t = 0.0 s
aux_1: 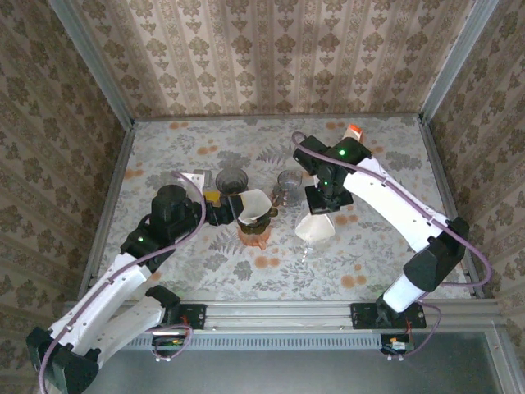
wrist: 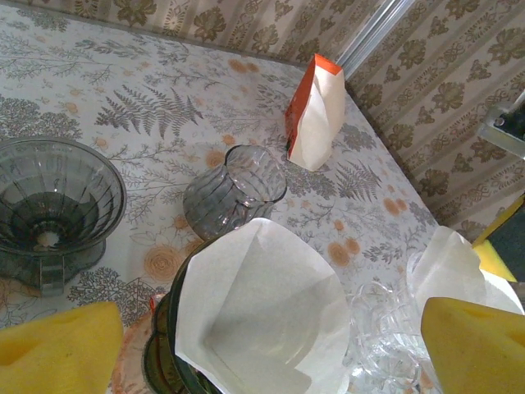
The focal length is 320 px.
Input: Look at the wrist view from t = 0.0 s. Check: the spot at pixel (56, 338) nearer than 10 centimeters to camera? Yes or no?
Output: Yes
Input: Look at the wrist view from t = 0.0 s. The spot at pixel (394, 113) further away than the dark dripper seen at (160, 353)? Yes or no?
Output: Yes
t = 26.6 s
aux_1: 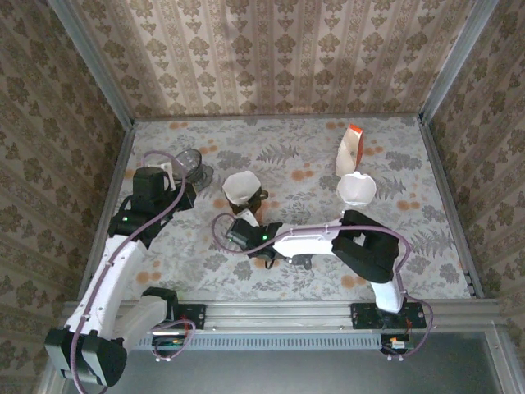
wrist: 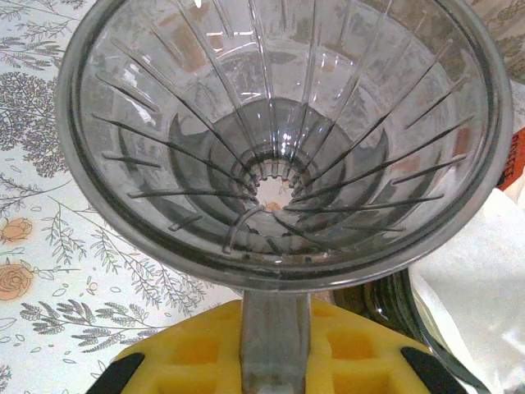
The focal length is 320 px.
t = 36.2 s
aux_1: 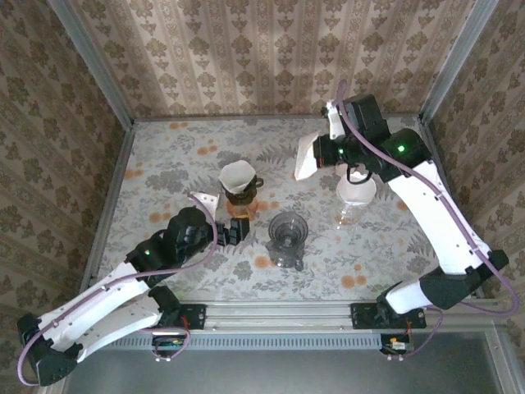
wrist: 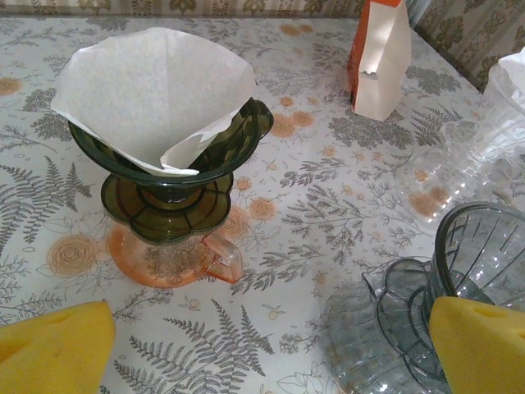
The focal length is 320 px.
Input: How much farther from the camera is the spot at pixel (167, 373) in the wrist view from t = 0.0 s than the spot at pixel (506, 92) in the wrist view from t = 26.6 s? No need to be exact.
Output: 12 centimeters
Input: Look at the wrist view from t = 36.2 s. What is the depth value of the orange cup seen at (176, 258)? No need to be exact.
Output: 30 centimeters
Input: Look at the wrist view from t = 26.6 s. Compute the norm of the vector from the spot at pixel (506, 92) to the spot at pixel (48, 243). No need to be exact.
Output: 30 centimeters
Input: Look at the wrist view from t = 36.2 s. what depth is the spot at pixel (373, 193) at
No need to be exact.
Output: 42 centimeters
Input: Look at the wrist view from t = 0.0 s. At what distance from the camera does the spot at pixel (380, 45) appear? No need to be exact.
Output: 82 centimeters
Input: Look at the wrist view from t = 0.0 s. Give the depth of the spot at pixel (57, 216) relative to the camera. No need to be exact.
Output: 29 centimeters
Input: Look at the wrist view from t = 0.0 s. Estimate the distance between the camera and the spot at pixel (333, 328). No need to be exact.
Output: 18 centimeters
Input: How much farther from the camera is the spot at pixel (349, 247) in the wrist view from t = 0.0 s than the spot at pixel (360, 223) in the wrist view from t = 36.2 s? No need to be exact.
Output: 12 centimeters
